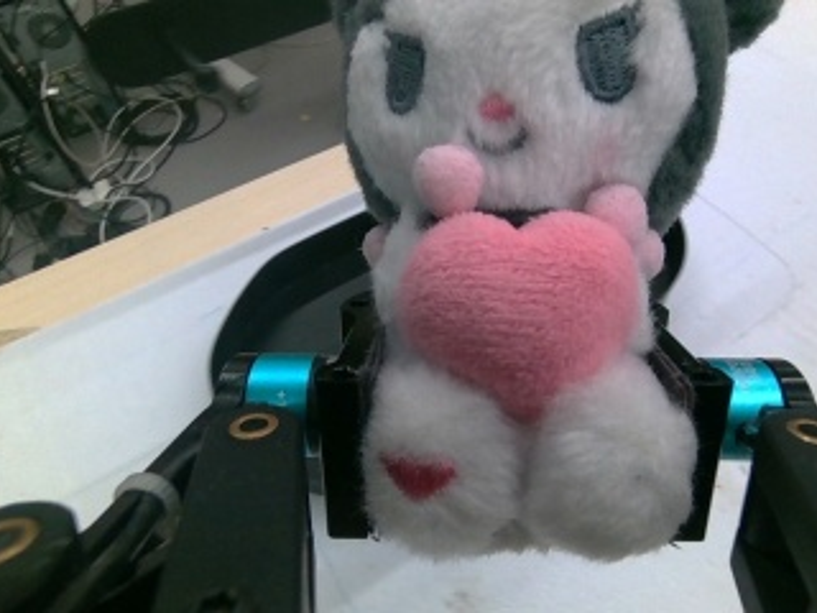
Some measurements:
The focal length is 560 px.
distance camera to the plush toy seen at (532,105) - 5.9 cm.
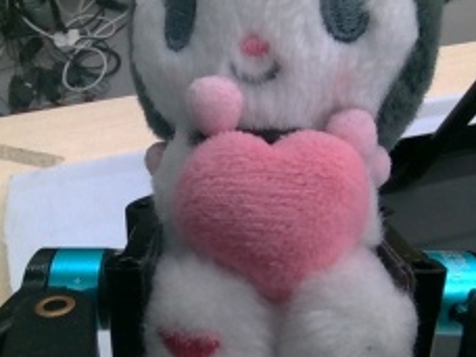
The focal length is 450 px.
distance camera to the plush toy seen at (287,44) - 5.9 cm.
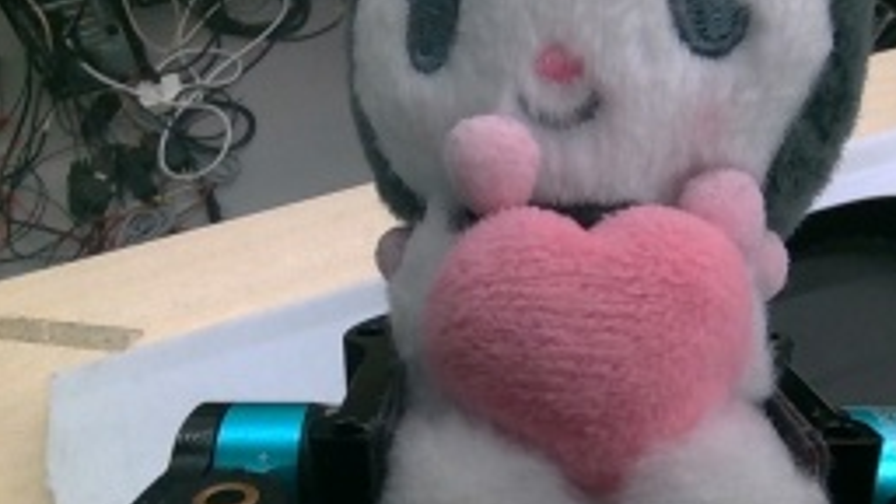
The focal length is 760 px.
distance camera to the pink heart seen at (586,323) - 5.2 cm.
